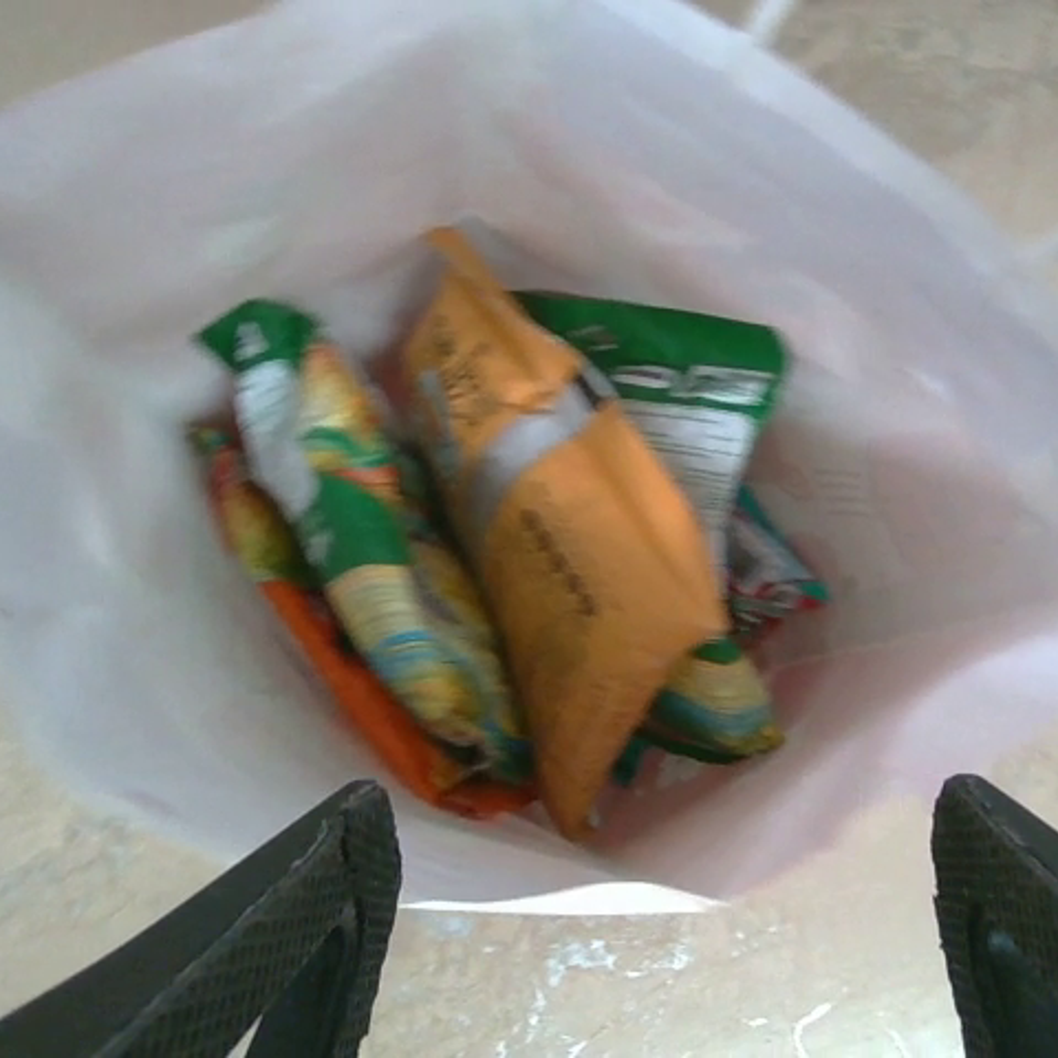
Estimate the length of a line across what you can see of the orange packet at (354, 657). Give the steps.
True size ≈ 13.9 cm
Edges: (210, 490), (492, 817)
Size in pixels = √((492 − 210)² + (817 − 490)²) = 432 px
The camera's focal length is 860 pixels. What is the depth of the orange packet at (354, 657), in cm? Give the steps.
Distance from the camera = focal length × true size / size in pixels = 860 × 13.9 / 432 = 27.7 cm
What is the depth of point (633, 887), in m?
0.14
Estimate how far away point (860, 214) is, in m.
0.20
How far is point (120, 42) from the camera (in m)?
0.42
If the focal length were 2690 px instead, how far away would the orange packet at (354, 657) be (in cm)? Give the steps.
Distance from the camera = focal length × true size / size in pixels = 2690 × 13.9 / 432 = 86.6 cm
